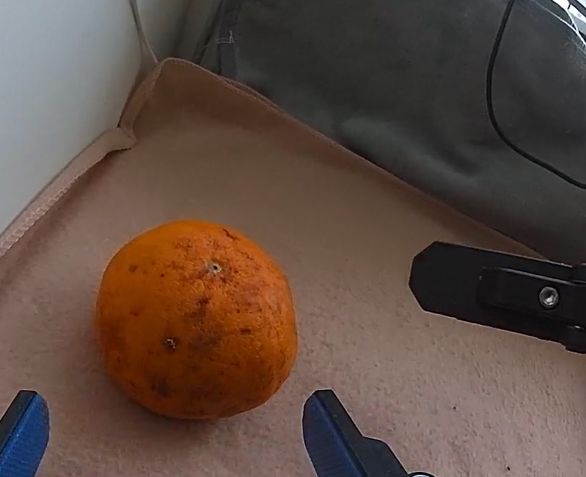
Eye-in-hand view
Is the camera more than 0.31 metres away from the point at x=53, y=231? Reply YES or NO.
Answer: NO
Tell me the distance between the camera and the point at x=54, y=301. (in m) Tell me briefly.
Answer: Looks like 0.155 metres.
I want to know how far the point at x=356, y=461 is from the point at x=347, y=11. (in m) Tell me briefly.
Answer: 0.294 metres
Check if the point at x=347, y=11 is closer to camera than the point at x=108, y=313. Reply YES or NO.
Answer: NO
Check whether the distance from the camera to the point at x=204, y=449 exceeds 0.08 metres. Reply YES or NO.
Answer: YES
Farther one, the point at x=356, y=461 or the point at x=359, y=40? Tell me briefly.
Answer: The point at x=359, y=40, by depth.
how far away is the point at x=54, y=301 from the point at x=108, y=313
(in m) Tell me briefly.
Answer: Straight line: 0.043 metres.
Measure the straight-line distance from the point at x=53, y=231 to the point at x=359, y=40. (in m) Tell me briefly.
Answer: approx 0.246 metres
